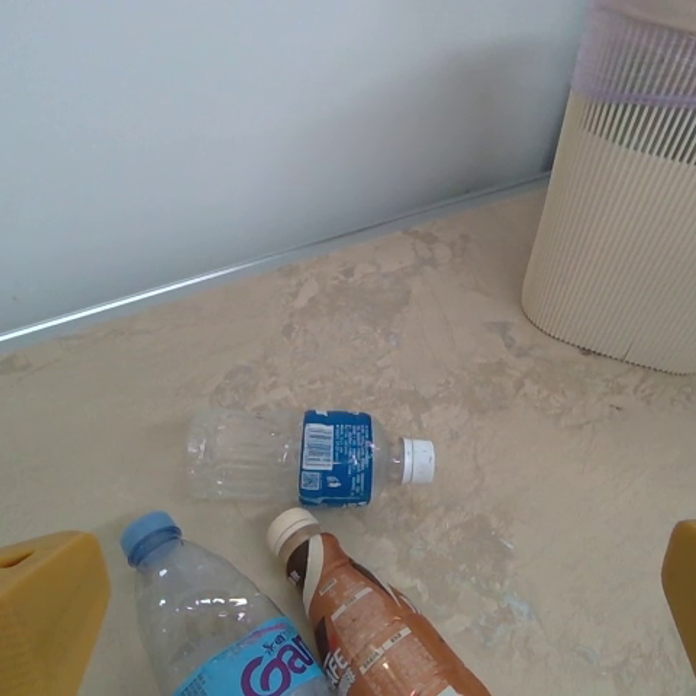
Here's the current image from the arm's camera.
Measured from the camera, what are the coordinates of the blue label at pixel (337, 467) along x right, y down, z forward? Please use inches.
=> [-0.9, 3.0, 13.9]
